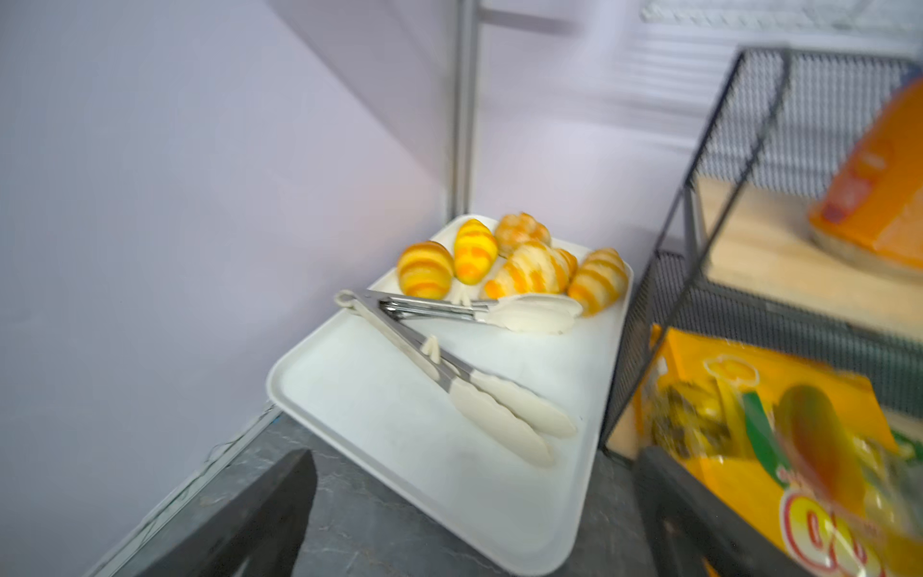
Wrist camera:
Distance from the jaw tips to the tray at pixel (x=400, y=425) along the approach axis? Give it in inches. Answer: 4.9 inches
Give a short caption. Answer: Bread rolls and tongs on a tray
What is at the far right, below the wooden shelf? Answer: It is a yellow package with colourful printed pictures on it.
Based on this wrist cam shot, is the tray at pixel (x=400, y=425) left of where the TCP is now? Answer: yes
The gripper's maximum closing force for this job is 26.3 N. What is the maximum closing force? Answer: 26.3 N
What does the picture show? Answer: A white tray holding several striped bread rolls and two pairs of tongs sits on a grey surface beside a black mesh rack with packaged goods.
